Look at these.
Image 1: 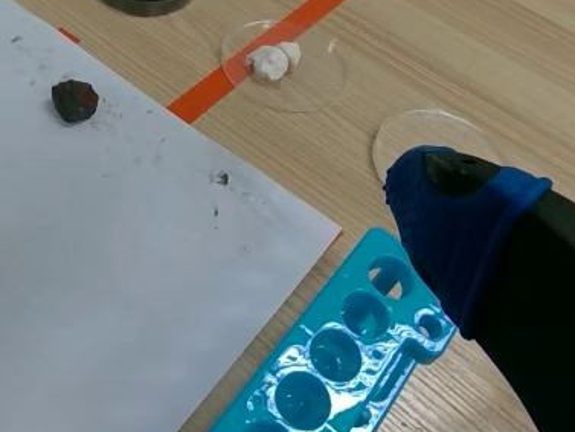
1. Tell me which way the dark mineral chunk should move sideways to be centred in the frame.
right
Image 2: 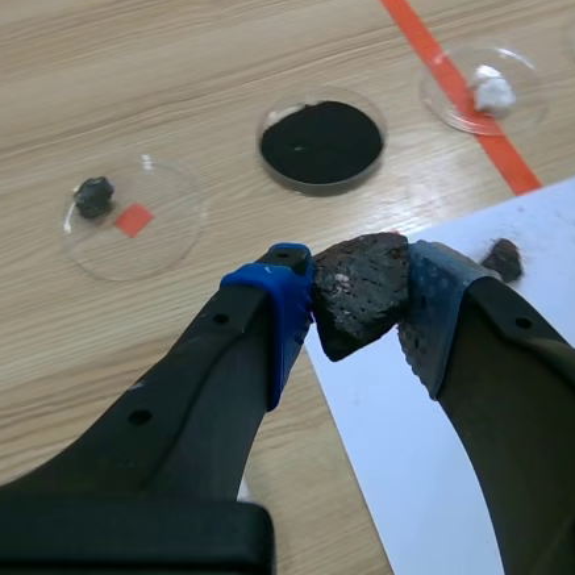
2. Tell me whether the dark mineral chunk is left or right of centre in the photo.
right
